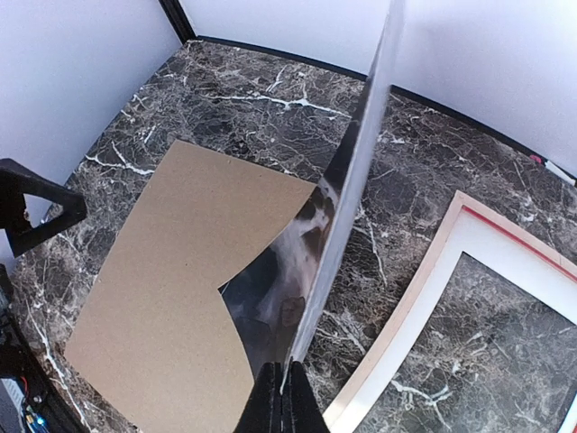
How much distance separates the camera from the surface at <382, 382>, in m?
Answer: 0.297
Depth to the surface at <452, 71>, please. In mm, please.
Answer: 365
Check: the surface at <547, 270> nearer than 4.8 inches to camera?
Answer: No.
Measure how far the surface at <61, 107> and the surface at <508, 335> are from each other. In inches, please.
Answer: 32.0
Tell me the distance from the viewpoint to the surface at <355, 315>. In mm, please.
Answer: 334
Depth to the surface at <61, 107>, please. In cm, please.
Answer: 47.6
